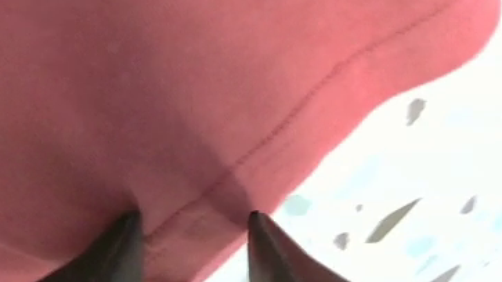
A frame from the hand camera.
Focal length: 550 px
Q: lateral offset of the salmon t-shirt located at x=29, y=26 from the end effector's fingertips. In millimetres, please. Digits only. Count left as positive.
+31
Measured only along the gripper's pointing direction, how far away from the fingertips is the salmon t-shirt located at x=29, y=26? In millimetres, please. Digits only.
5
